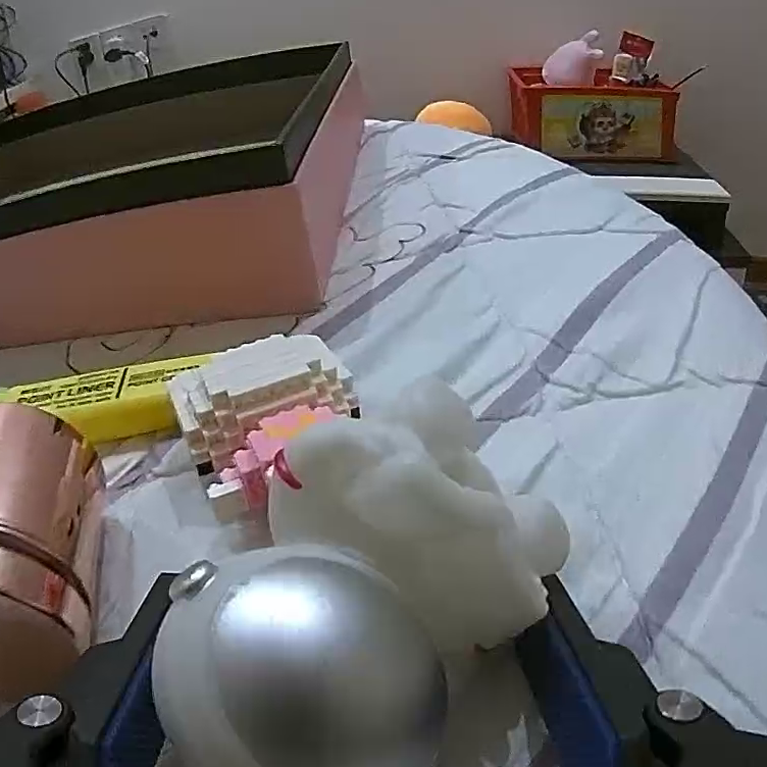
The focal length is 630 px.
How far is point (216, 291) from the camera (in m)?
0.20
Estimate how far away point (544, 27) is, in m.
1.07
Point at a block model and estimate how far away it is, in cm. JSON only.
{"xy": [265, 399], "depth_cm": 13.6}
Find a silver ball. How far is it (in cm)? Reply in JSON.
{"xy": [301, 695], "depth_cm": 7.1}
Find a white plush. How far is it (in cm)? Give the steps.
Position in the image: (418, 506)
Endpoints: (310, 429), (540, 580)
Span in pixels = √((540 − 310)² + (580 − 429)²) = 275 px
Physical span ≈ 4.3 cm
Distance = focal length × physical span ÷ span in pixels = 630 × 4.3 ÷ 275 = 9.9 cm
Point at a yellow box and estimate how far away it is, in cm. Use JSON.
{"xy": [82, 399], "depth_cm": 16.5}
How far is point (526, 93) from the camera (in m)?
1.00
